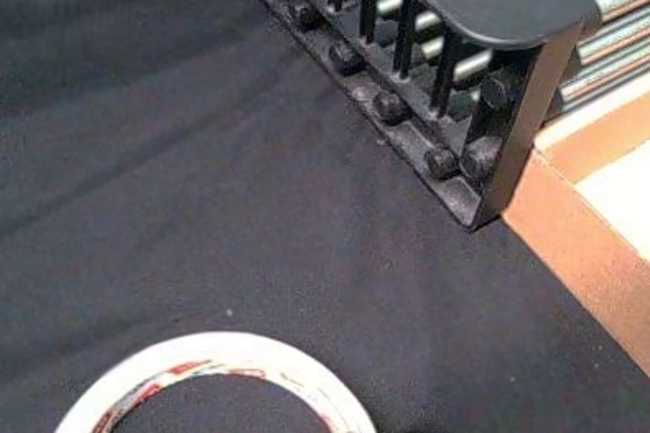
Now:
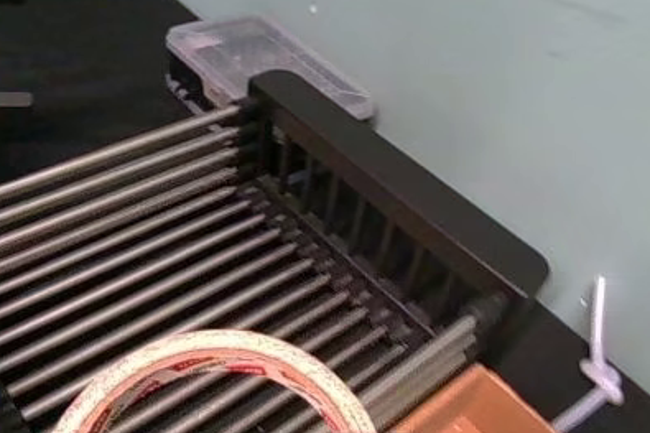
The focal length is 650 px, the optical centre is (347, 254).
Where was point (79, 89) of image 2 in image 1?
out of view
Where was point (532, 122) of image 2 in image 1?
out of view
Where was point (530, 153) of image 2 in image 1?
out of view
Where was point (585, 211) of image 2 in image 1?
out of view
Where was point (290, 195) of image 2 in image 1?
out of view
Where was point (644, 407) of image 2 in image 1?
out of view
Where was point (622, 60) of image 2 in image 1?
out of view
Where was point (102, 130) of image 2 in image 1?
out of view
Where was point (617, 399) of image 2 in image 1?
out of view
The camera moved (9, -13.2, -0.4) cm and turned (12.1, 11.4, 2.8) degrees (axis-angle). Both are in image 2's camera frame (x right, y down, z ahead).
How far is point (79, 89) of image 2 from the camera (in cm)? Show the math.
Match in image 1: out of view, so can't triangulate
Depth by eye ≈ 50.5 cm
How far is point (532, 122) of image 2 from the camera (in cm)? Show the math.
Match in image 1: out of view, so can't triangulate
Depth by eye ≈ 37.6 cm
